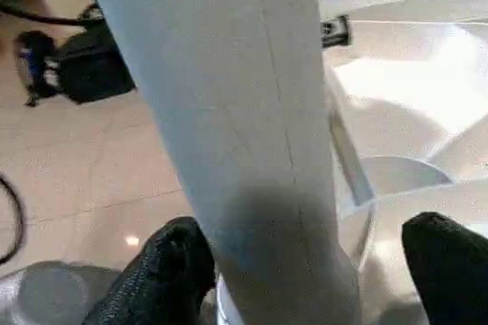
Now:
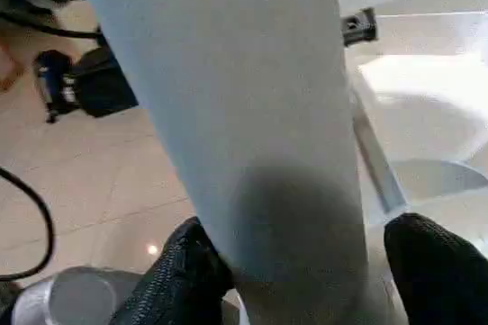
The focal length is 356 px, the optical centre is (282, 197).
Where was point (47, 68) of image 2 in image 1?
[29, 50]
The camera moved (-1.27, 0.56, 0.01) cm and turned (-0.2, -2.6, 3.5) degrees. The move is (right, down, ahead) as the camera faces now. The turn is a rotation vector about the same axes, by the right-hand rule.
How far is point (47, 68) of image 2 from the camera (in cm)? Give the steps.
In image 1: (29, 50)
Lens distortion: small
Without the rotation = (29, 50) rotated by (0.2, 2.6, -3.5) degrees = (44, 68)
Shift in x = 44 - 47 = -3 px, too small to triangulate
Depth ≈ 86.4 cm
